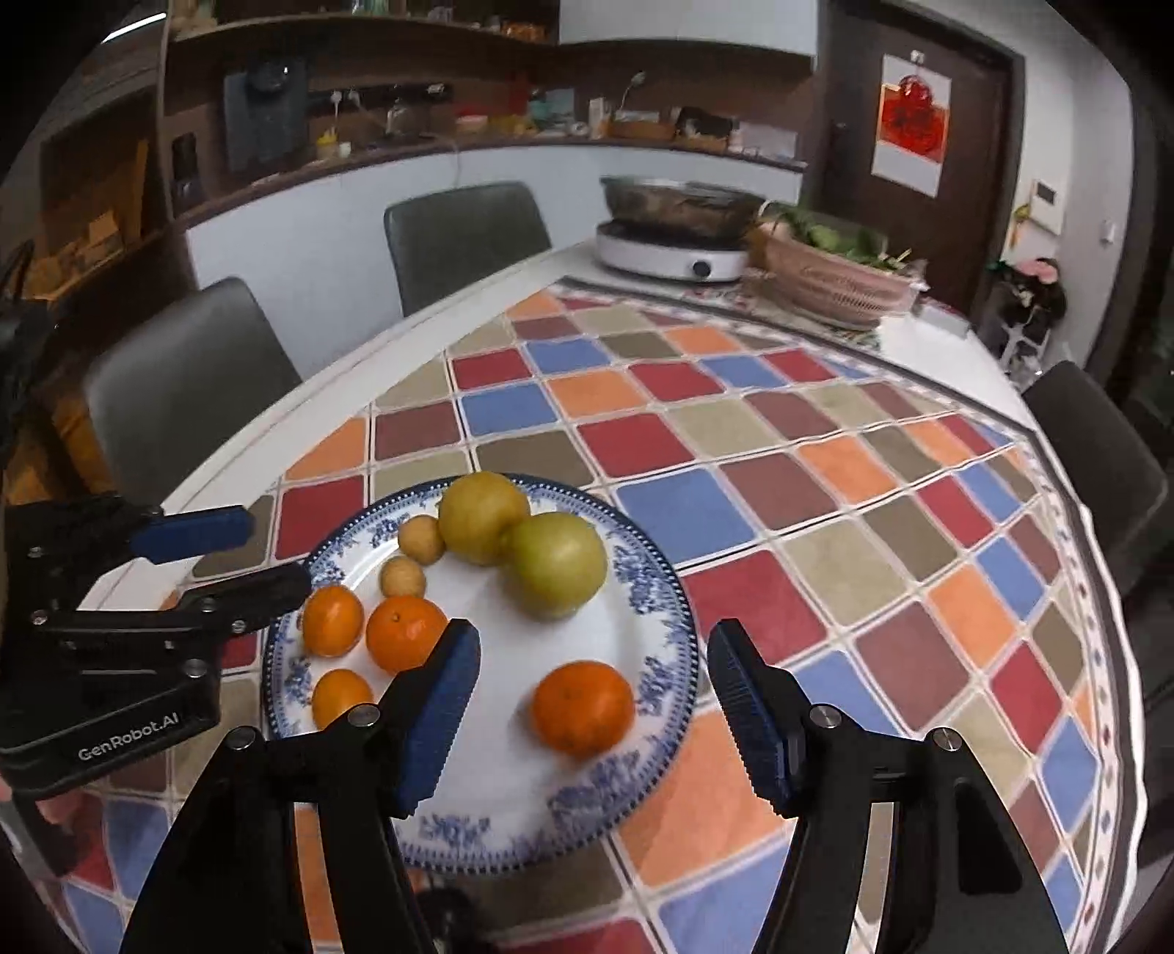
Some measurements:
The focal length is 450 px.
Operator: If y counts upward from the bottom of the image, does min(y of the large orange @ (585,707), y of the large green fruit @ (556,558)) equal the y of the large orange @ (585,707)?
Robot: Yes.
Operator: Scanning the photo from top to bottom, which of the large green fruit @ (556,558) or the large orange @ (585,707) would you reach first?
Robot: The large green fruit.
